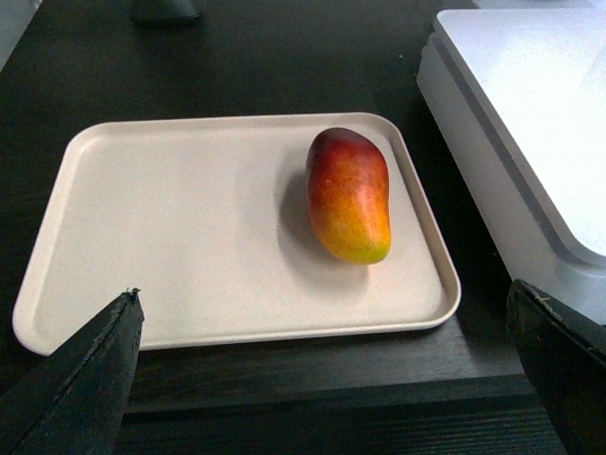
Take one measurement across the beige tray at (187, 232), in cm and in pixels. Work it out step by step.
Physical span ~ 30.3 cm
Edges: (35, 241), (435, 220)
Apparent span = sqrt((435 - 35)**2 + (241 - 220)**2) = 401 px
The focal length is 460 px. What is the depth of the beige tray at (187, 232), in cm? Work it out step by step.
Distance from the camera = focal length * physical span / apparent span = 460 * 30.3 / 401 = 34.8 cm
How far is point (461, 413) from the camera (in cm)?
30.6
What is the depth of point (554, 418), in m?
0.088
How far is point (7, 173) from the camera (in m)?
0.397
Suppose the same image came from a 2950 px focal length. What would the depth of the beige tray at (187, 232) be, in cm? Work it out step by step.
Distance from the camera = focal length * physical span / apparent span = 2950 * 30.3 / 401 = 222.9 cm
